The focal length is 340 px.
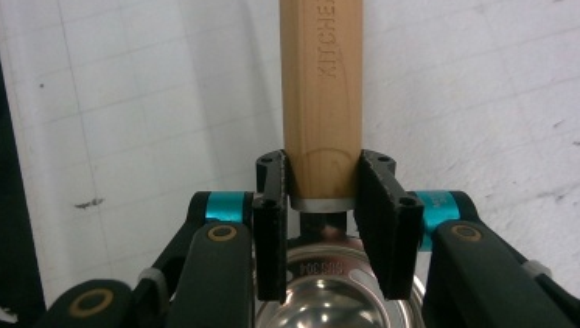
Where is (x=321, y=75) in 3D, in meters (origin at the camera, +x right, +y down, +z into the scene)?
(0.007, -0.021, 0.081)

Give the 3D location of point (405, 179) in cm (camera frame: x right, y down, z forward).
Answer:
(4.3, 0.6, 12.7)

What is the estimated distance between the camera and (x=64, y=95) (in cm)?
13.2

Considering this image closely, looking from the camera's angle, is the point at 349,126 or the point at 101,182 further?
the point at 101,182

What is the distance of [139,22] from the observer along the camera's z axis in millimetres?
136

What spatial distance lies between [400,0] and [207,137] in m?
0.095

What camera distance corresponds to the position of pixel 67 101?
0.432 ft

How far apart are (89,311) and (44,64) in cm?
12.5

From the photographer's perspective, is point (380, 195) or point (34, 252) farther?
point (34, 252)

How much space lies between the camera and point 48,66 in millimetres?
134

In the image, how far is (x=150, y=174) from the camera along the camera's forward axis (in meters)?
0.128

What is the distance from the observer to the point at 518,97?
0.132 metres

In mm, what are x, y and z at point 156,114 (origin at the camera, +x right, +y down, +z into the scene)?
(-52, -19, 131)

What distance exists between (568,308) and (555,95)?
11.0 cm

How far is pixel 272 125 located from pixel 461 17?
88 mm

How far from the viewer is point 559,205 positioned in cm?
12.6

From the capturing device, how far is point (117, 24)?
0.446 ft

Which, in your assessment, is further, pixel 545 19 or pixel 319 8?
pixel 545 19

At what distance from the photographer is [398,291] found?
0.075 m

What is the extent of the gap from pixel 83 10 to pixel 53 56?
0.023m

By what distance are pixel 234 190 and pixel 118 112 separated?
0.180 ft
